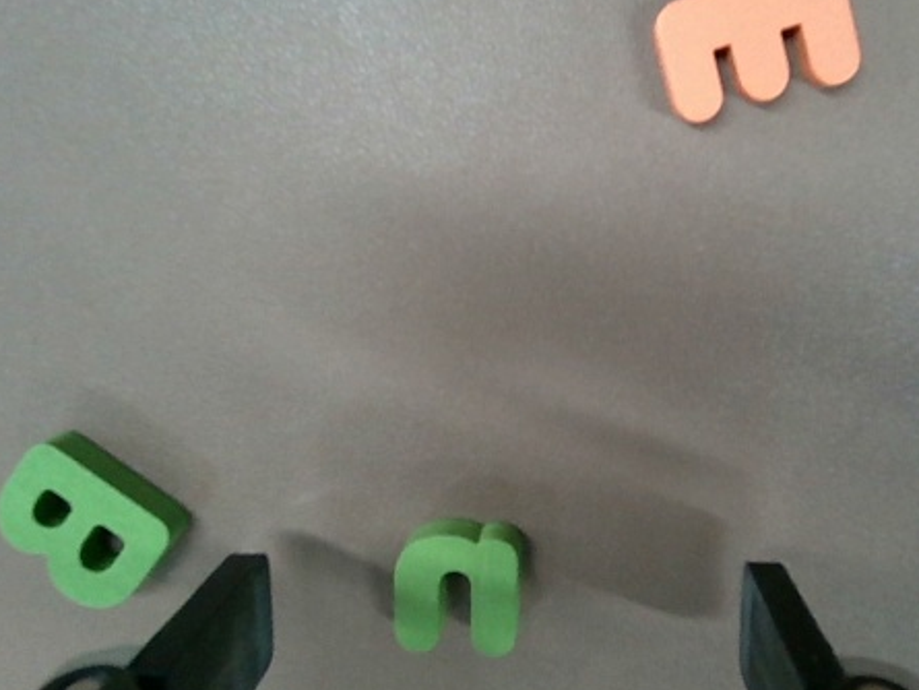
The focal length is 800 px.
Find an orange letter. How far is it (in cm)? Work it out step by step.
Pixel: (742, 17)
Endpoints: (661, 67), (852, 15)
Size in the image = √((852 − 661)² + (67 − 15)²) = 198 px
Physical size ≈ 3.3 cm
Depth = focal length × physical size / size in the image = 800 × 3.3 / 198 = 13.3 cm
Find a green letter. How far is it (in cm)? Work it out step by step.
Pixel: (484, 554)
Endpoints: (394, 581), (520, 591)
Size in the image = √((520 − 394)² + (591 − 581)²) = 126 px
Physical size ≈ 2.4 cm
Depth = focal length × physical size / size in the image = 800 × 2.4 / 126 = 15.2 cm
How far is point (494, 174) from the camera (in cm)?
14.5
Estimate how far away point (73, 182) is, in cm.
14.7
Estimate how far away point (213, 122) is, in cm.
14.5
